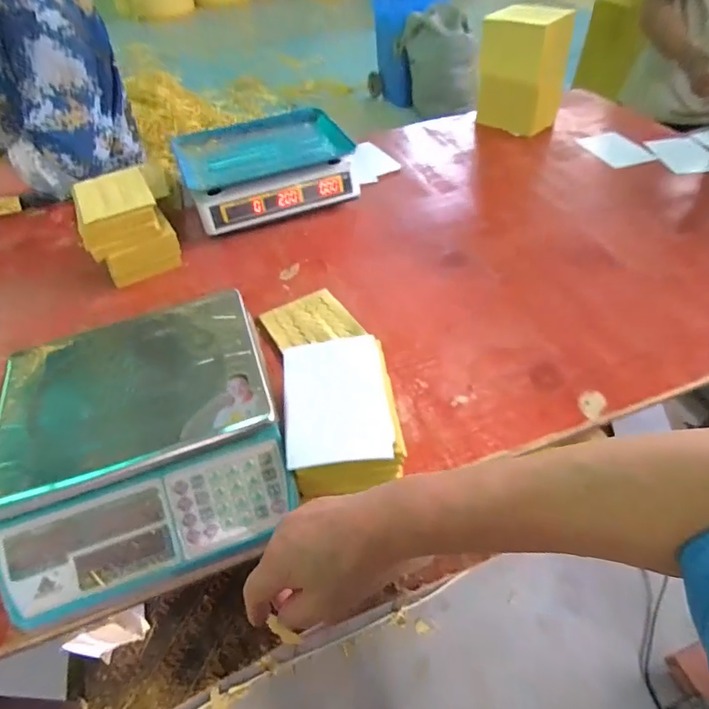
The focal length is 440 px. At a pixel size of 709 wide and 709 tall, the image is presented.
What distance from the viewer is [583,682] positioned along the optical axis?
1.016 meters

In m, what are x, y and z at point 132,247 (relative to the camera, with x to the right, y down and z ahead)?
(-0.377, -0.182, 0.744)

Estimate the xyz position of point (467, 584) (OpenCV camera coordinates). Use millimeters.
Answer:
(312, 637, 1214)

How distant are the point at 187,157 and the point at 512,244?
25.23 inches

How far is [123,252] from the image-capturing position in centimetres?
74.2

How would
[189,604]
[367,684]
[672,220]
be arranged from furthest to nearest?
[367,684] → [189,604] → [672,220]

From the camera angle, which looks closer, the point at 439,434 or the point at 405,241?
the point at 439,434

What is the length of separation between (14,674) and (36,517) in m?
0.561

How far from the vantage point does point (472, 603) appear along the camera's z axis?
3.890 ft

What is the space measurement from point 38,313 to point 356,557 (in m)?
0.878

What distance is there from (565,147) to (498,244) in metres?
0.401

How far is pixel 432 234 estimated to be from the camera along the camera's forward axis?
0.833 meters

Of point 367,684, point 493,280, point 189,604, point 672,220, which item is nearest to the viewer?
point 493,280

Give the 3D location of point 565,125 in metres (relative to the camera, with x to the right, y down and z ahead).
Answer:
(0.522, -0.567, 1.086)

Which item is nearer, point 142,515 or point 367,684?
point 142,515

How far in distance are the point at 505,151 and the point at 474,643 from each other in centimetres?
122.8

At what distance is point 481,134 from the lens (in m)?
1.079

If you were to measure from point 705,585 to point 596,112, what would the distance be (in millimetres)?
1254

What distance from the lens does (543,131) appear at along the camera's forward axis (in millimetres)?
1045

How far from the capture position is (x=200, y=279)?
0.776 meters

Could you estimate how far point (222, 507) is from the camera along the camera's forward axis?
1.512 ft

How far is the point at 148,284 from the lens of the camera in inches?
30.37

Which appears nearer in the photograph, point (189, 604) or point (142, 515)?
point (142, 515)
